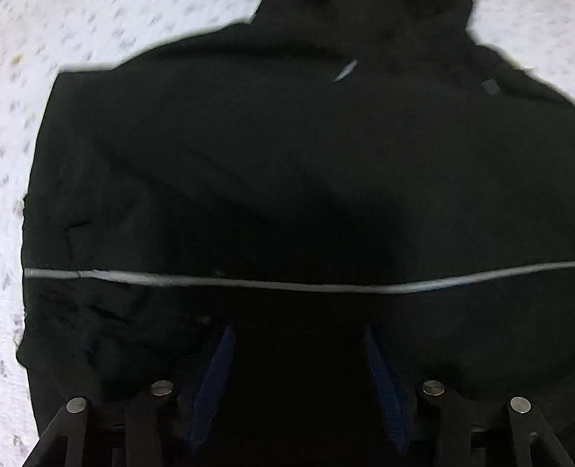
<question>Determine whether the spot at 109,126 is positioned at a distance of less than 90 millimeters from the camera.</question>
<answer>no</answer>
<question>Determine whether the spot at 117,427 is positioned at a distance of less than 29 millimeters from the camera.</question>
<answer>no</answer>
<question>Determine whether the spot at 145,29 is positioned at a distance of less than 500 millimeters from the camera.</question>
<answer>yes</answer>
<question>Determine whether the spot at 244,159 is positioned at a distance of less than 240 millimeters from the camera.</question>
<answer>yes</answer>
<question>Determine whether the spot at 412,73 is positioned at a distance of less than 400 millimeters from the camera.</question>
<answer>yes</answer>
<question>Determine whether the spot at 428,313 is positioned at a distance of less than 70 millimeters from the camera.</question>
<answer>no</answer>
